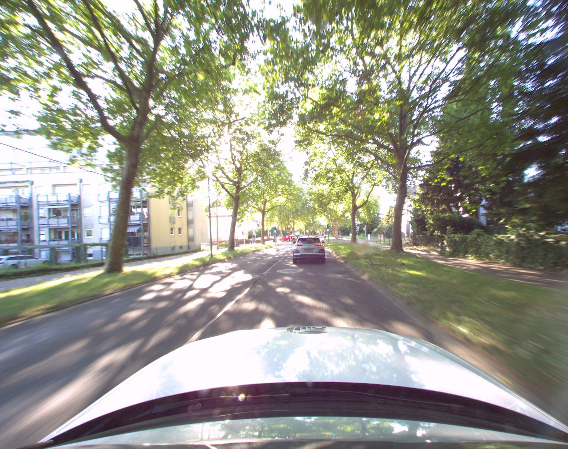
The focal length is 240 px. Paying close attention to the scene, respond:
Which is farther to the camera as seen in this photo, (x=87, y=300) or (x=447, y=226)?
(x=447, y=226)

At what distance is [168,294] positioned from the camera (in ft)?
22.3

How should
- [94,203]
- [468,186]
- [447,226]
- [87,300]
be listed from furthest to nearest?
[94,203]
[468,186]
[447,226]
[87,300]

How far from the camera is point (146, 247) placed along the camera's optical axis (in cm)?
3098

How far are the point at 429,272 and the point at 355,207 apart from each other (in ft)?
77.4

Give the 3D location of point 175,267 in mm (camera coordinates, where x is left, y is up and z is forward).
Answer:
(5105, -2056, 11943)

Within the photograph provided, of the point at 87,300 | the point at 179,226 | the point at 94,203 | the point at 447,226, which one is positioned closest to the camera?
the point at 87,300

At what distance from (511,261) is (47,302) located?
61.6ft

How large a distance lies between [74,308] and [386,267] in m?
9.50

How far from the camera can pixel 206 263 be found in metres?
13.8

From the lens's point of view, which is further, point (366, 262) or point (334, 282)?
point (366, 262)

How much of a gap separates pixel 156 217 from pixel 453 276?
3321 cm

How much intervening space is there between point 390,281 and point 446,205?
18482 millimetres

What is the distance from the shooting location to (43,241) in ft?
104

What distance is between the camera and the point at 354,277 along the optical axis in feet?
28.1

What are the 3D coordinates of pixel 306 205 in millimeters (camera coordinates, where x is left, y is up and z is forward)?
(-5749, 4425, 58076)

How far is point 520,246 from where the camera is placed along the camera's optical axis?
11.4 m

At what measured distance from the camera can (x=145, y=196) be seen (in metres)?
15.7

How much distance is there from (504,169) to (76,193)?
138ft

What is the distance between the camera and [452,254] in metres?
16.8

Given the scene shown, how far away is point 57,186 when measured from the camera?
33.1m

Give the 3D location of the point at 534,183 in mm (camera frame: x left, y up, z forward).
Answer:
(-10793, 1734, 9644)
